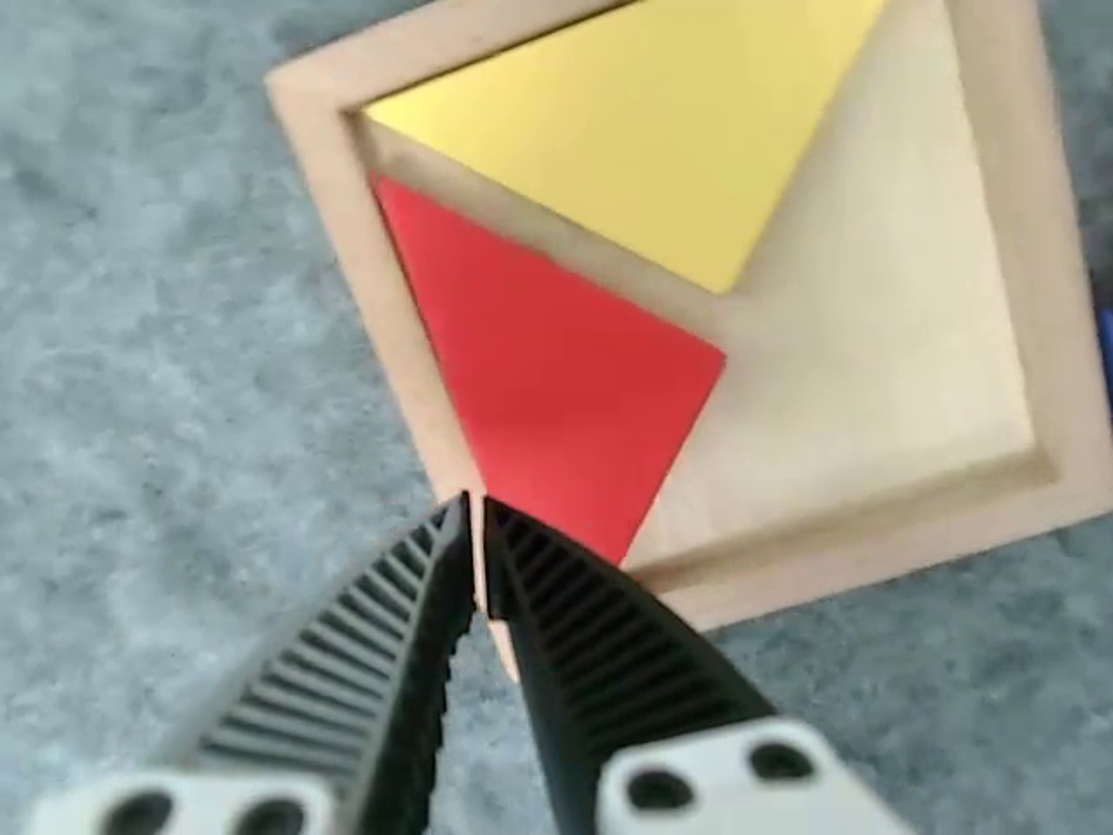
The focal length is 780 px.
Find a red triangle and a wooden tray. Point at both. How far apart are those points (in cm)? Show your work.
Red triangle: at (559, 385), depth ≈ 14.1 cm
Wooden tray: at (331, 157), depth ≈ 13.5 cm
Gap across the image ≈ 5.5 cm
Depth gap = 14.1 − 13.5 = 0.6 cm
Straight-line distance = √(gap across the image² + depth gap²) = √(5.5² + 0.6²) = 5.5 cm
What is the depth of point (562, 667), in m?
0.09
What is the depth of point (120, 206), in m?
0.14
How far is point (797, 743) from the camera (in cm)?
7.6
